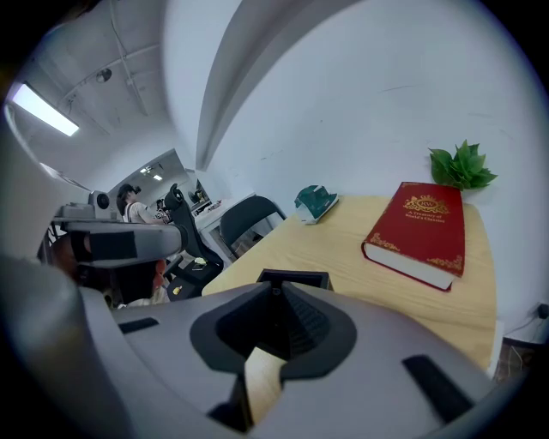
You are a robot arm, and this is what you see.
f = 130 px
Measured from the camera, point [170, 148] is 1.950 meters away.
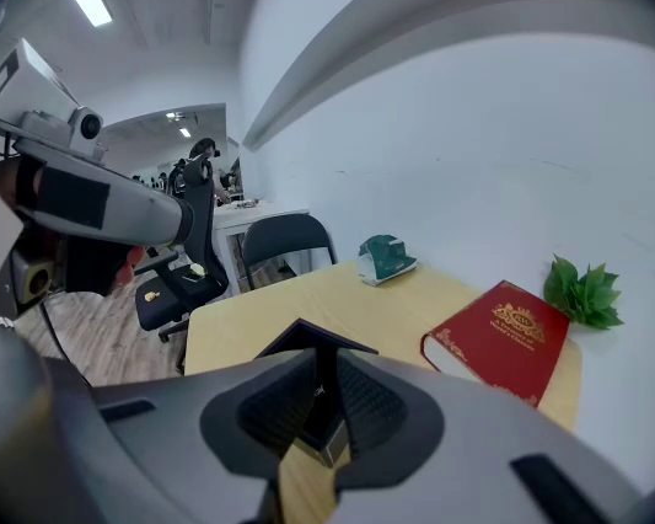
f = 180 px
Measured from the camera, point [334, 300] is 0.403 meters away.
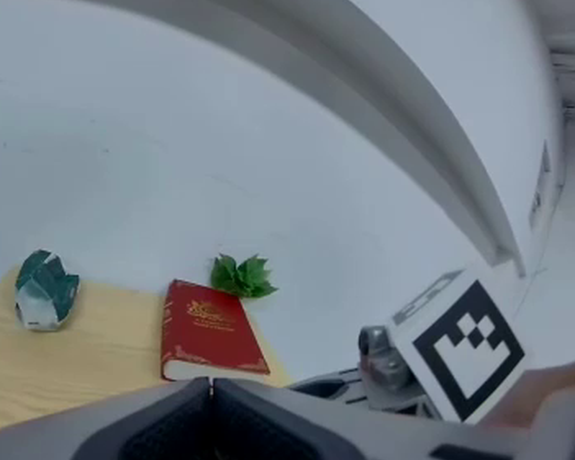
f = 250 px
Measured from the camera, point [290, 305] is 0.754 meters away.
